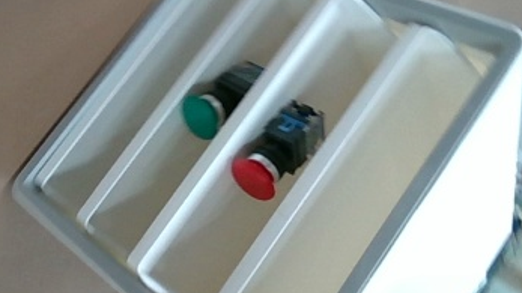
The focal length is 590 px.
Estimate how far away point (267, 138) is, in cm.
43.3
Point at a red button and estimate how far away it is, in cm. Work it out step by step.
Pixel: (271, 151)
Endpoints: (243, 188), (317, 111)
Size in the image = √((317 − 243)² + (188 − 111)²) = 107 px
Real size ≈ 8.3 cm
Depth = focal length × real size / size in the image = 590 × 8.3 / 107 = 45.8 cm
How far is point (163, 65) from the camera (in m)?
0.518
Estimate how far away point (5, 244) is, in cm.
51.6
